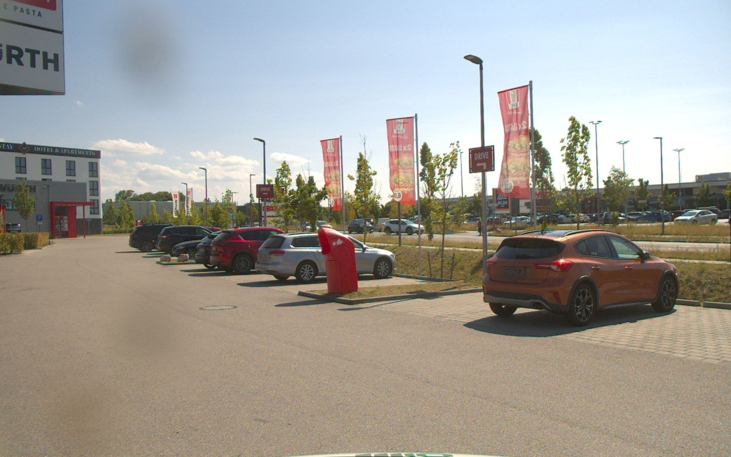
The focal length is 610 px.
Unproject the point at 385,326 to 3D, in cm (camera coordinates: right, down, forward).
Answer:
(23, 158, 1003)

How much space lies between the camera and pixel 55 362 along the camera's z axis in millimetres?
7438

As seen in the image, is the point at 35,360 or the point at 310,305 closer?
the point at 35,360

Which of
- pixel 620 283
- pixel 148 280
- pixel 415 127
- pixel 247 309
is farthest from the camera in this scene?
pixel 415 127

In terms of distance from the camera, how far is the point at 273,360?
7.31 meters

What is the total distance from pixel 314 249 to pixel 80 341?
389 inches

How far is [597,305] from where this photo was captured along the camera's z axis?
1007 cm

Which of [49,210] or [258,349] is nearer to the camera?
[258,349]

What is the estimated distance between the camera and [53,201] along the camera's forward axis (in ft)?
246

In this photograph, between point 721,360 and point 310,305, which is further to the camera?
point 310,305

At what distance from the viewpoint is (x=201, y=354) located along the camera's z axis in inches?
309

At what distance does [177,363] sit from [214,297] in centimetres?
777

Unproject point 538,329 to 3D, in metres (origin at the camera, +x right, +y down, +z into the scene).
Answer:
(2.61, 1.56, 9.58)

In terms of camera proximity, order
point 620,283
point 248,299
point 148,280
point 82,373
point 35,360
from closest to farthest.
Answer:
point 82,373, point 35,360, point 620,283, point 248,299, point 148,280

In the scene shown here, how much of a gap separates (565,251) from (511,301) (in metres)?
1.17

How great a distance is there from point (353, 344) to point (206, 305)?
18.8 feet

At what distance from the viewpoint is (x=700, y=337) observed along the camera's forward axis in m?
8.65

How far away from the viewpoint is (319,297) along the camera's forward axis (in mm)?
14317

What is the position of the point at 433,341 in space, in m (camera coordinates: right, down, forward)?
(0.86, 1.56, 8.60)

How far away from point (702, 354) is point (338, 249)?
8.09m

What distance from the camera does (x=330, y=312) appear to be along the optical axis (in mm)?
12132

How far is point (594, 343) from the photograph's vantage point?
8.36m

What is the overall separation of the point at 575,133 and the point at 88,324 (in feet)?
48.8
